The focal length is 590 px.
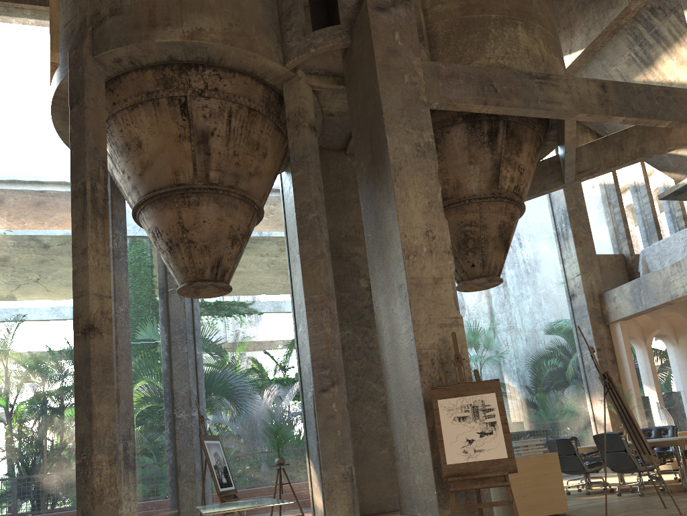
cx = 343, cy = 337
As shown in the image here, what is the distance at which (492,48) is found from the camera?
9016mm

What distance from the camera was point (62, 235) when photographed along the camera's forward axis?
1688 inches

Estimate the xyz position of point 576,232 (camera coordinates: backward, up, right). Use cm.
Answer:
(-1405, 252, 556)

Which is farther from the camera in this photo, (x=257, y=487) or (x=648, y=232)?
(x=257, y=487)

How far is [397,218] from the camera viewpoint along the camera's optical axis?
264 inches

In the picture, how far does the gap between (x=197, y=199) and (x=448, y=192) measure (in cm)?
410

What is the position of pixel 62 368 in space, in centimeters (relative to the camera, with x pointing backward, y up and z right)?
(-3814, -198, -1821)

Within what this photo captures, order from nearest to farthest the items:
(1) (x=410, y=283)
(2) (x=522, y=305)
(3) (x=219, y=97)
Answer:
(1) (x=410, y=283) < (3) (x=219, y=97) < (2) (x=522, y=305)

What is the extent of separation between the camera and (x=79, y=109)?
24.3 ft

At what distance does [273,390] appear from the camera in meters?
43.4

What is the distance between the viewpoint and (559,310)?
57466 millimetres

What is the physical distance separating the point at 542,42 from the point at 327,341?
241 inches

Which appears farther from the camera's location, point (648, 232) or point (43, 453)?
point (43, 453)

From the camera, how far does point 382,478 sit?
992cm

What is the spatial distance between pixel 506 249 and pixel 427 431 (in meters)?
5.11

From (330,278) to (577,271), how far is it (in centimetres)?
823

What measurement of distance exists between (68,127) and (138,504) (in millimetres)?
31893

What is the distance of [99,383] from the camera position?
6.73 meters

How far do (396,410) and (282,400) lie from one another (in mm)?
36580

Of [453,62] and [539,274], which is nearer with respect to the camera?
[453,62]

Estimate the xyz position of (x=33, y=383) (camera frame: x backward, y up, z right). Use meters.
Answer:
(-35.63, -2.78, -18.71)

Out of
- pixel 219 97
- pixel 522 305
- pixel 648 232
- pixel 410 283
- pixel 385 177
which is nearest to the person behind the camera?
pixel 410 283

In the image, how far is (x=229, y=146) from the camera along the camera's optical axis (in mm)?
8360
